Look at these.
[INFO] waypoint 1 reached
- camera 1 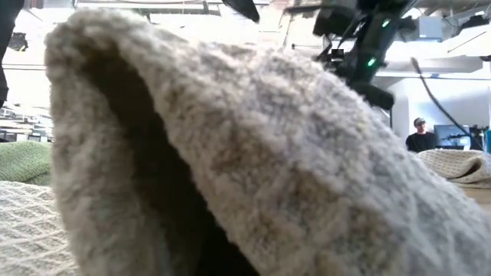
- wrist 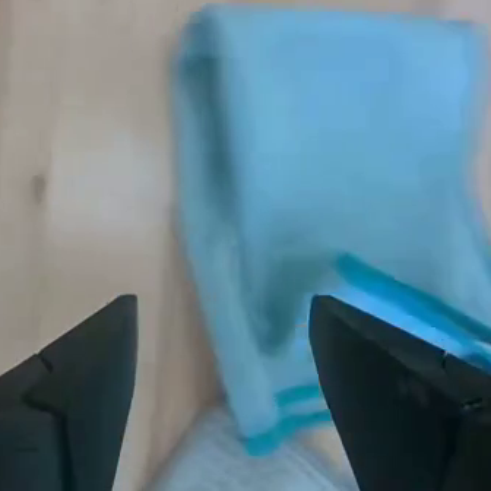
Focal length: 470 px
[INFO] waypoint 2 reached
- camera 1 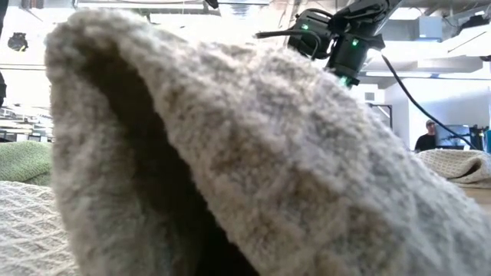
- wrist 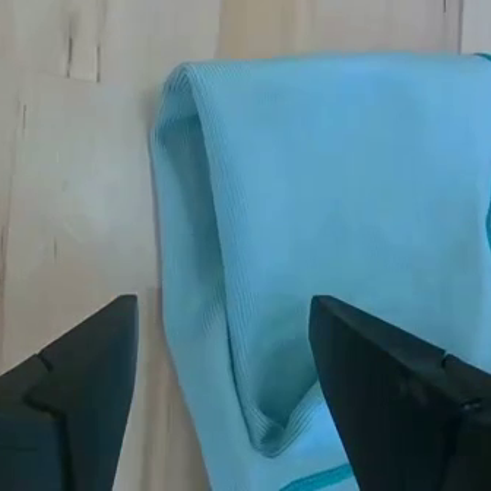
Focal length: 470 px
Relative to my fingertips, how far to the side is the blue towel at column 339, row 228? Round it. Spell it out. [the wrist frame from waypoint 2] Right five centimetres.
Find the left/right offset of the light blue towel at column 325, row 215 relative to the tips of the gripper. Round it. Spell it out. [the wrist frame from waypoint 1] Right five centimetres.
